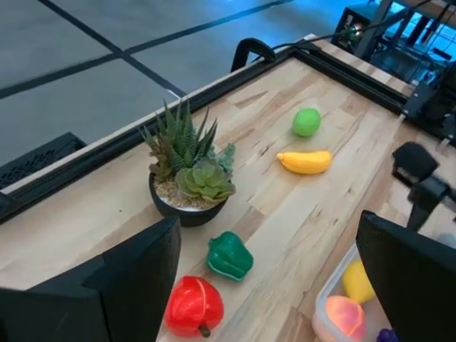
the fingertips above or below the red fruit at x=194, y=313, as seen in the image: Above.
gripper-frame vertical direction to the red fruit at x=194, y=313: Down.
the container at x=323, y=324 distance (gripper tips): 23.9 centimeters.
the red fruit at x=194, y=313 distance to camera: 29.1 centimeters.
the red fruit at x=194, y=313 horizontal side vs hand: Left.
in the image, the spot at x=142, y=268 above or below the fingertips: Below.
